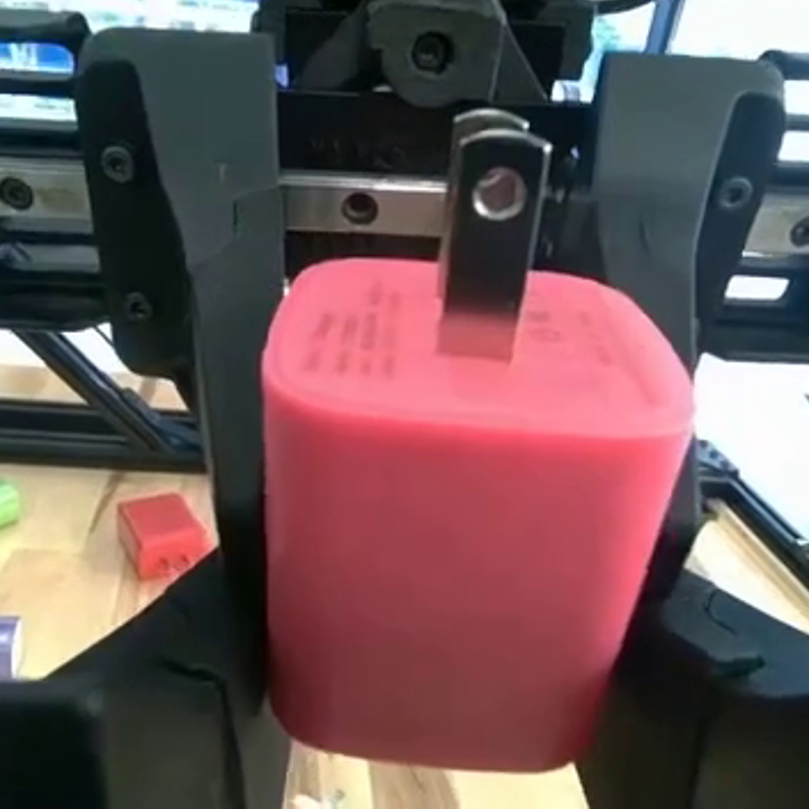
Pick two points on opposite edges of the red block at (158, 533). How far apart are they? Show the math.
Physical size ≈ 4.7 cm
Edges: (127, 549), (193, 516)
Size in the image = √((193 - 127)² + (549 - 516)²) = 74 px
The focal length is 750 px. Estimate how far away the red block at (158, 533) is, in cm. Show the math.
Distance = focal length · physical size / size in the image = 750 · 4.7 / 74 = 47.6 cm
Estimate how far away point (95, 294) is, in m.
0.152
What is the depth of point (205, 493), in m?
0.581
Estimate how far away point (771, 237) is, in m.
0.132
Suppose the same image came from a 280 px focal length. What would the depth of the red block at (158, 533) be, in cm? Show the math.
Distance = focal length · physical size / size in the image = 280 · 4.7 / 74 = 17.8 cm
